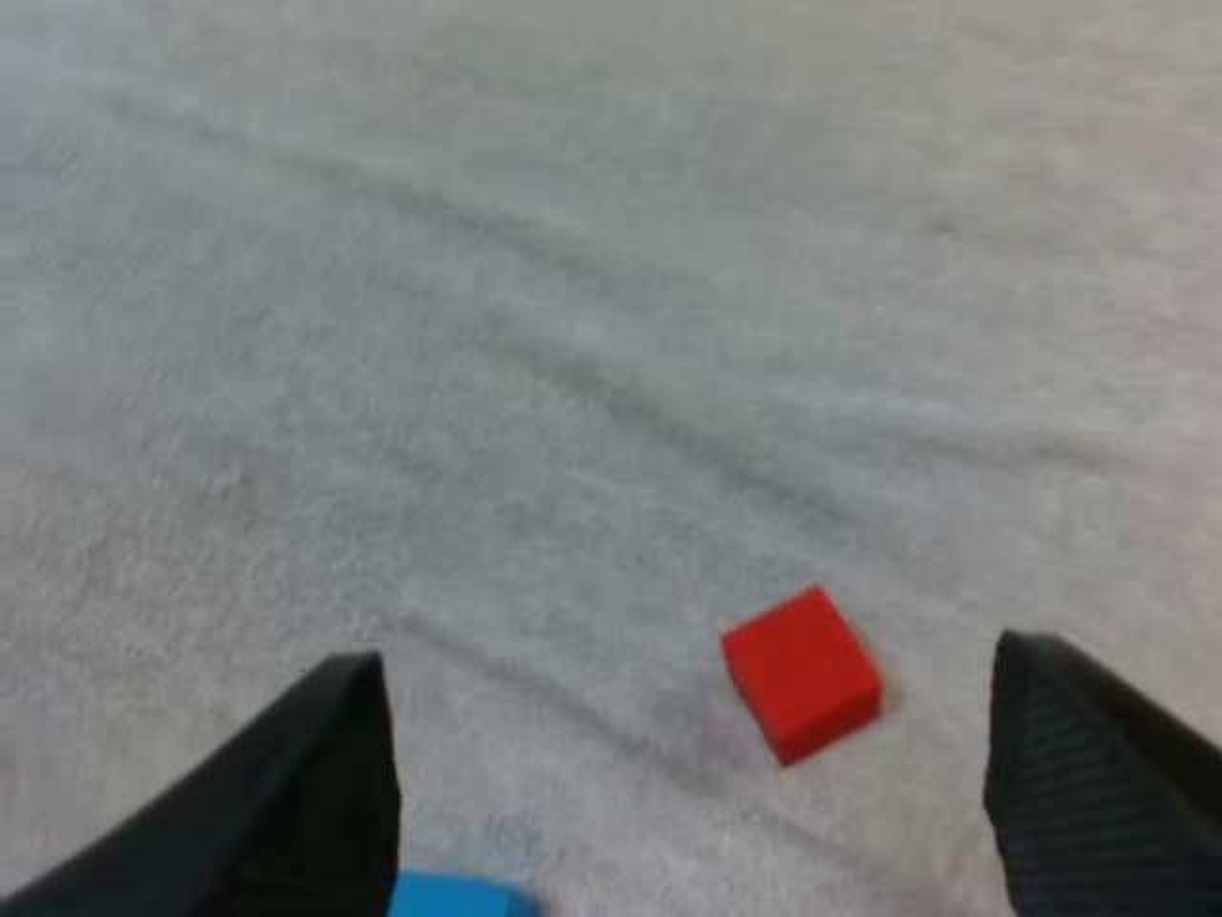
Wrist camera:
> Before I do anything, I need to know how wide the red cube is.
40 mm
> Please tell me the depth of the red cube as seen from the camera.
364 mm
